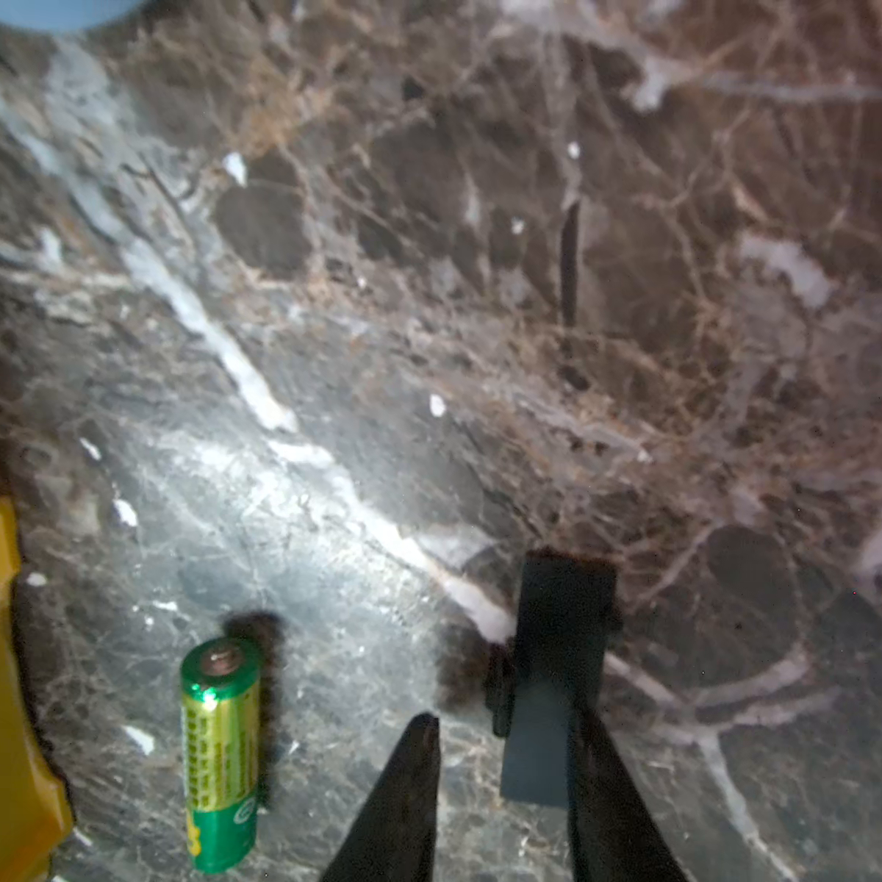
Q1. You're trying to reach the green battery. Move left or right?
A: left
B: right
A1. A

